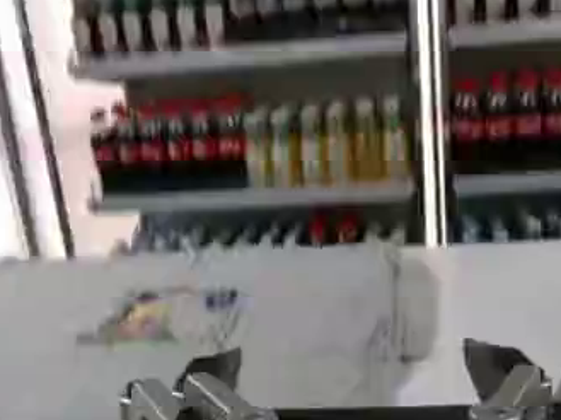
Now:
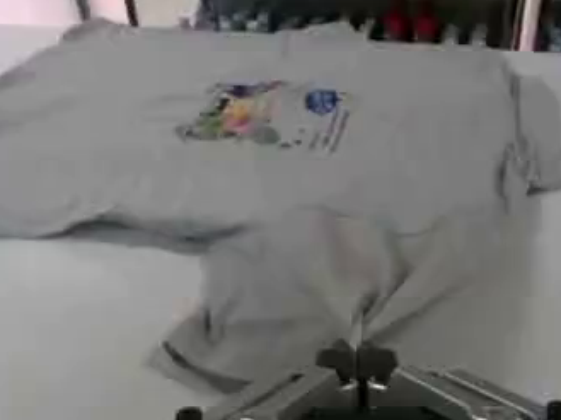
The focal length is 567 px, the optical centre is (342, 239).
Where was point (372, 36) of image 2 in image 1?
[300, 240]
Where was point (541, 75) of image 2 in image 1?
[419, 268]
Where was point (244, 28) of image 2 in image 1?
[177, 243]
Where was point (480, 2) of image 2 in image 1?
[394, 203]
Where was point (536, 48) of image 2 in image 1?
[448, 238]
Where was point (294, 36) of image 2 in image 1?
[194, 253]
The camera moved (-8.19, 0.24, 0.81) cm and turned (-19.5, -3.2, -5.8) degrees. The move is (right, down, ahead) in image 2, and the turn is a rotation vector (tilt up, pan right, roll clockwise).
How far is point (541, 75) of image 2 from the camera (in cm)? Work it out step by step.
Same point in image 1: (419, 268)
Lens distortion: small
Without the rotation = (419, 268) rotated by (19.5, 3.2, 5.8) degrees = (462, 80)
Parallax in x = 462 - 541 = -79 px
Pixels from centre = 462 - 342 = 120 px
Depth = (focal length × move right - pixels from centre × move ahead) / parallax = (567 × (-8.19) - 120 × 0.81) / (-79) = (-4643.73 - 97.2) / (-79) = -4740.93 / (-79) = 60.0 cm
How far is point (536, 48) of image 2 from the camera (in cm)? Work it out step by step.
Same point in image 1: (448, 238)
Lens distortion: small
Without the rotation = (448, 238) rotated by (19.5, 3.2, 5.8) degrees = (498, 50)
Parallax in x = 498 - 536 = -38 px
Pixels from centre = 498 - 342 = 156 px
Depth = (focal length × move right - pixels from centre × move ahead) / parallax = (567 × (-8.19) - 156 × 0.81) / (-38) = (-4643.73 - 126.36) / (-38) = -4770.09 / (-38) = 125.5 cm
